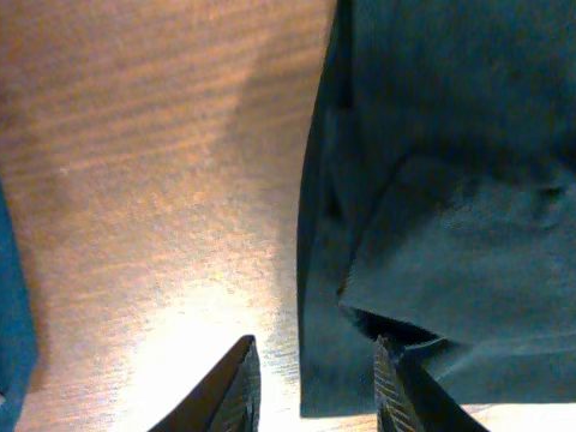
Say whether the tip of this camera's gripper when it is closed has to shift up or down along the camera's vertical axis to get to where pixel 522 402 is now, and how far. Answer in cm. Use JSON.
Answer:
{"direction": "down", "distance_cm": 5.9}

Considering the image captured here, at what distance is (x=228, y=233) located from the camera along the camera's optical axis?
7.01 inches

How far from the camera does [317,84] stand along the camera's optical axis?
15.2 cm

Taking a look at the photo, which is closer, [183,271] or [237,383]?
[237,383]

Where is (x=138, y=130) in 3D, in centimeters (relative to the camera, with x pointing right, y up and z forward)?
(-6.2, 3.6, 16.7)

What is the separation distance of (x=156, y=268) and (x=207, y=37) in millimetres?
105

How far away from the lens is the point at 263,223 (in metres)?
0.175

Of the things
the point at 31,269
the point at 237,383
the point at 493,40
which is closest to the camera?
the point at 237,383

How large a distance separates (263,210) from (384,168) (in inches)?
2.22

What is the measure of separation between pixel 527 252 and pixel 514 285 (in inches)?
0.55

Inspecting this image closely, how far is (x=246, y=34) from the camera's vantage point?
5.85 inches

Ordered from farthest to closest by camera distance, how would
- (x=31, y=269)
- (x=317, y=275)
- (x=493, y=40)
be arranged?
(x=31, y=269), (x=317, y=275), (x=493, y=40)

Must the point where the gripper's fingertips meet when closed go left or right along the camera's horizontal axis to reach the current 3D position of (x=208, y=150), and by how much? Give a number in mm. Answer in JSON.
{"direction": "left", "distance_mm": 40}

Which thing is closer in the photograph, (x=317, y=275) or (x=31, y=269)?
(x=317, y=275)

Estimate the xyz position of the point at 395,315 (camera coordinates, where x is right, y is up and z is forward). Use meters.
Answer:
(0.043, -0.039, 0.152)

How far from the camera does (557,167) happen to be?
13.8 centimetres

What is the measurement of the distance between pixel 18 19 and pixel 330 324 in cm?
17.6

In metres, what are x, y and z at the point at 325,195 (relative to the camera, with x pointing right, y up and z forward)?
(0.015, 0.008, 0.157)

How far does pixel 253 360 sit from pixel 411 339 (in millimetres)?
99

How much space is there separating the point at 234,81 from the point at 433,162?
83 millimetres

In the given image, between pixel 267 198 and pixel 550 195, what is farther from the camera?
pixel 267 198

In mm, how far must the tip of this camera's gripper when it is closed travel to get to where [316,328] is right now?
85

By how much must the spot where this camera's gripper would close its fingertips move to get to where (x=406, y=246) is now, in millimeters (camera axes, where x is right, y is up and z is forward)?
(36, 23, 43)

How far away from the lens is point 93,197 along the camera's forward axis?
181mm

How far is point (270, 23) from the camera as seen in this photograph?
0.146 m

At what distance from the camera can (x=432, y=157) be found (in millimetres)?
143

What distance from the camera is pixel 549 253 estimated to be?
136 mm
